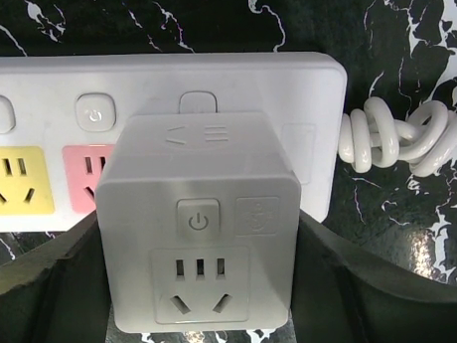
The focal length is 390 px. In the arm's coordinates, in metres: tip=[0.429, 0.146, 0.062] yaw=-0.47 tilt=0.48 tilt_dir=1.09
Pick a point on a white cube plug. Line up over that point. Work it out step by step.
White cube plug: at (199, 218)
Where the gripper would land: (200, 213)
Gap right in the image ≈ 0.000 m
Gap up in the image ≈ 0.017 m
Image right, in the arm's axes = (cos(yaw), sin(yaw)) = (cos(-0.47), sin(-0.47)) = (0.892, -0.453)
Image up, in the arm's axes = (-sin(yaw), cos(yaw)) = (0.453, 0.892)
Move = gap right × image right + gap up × image up = 0.000 × (0.892, -0.453) + 0.017 × (0.453, 0.892) = (0.008, 0.015) m
Goal = tip + move = (0.429, 0.146) + (0.008, 0.015) = (0.437, 0.161) m
Length of the move = √(0.008² + 0.015²) = 0.017 m
Lined up already (within 0.02 m)? 0.017 < 0.02, so yes
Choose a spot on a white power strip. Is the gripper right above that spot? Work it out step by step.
White power strip: at (2, 87)
Where the gripper would land: (200, 213)
Gap right in the image ≈ -0.078 m
Gap up in the image ≈ 0.043 m
Image right, in the arm's axes = (cos(yaw), sin(yaw)) = (cos(-0.47), sin(-0.47)) = (0.892, -0.453)
Image up, in the arm's axes = (-sin(yaw), cos(yaw)) = (0.453, 0.892)
Move = gap right × image right + gap up × image up = -0.078 × (0.892, -0.453) + 0.043 × (0.453, 0.892) = (-0.050, 0.074) m
Goal = tip + move = (0.429, 0.146) + (-0.050, 0.074) = (0.379, 0.220) m
Length of the move = √((-0.050)² + 0.074²) = 0.089 m
Lined up (within 0.02 m)? 0.089 ≥ 0.02, so no
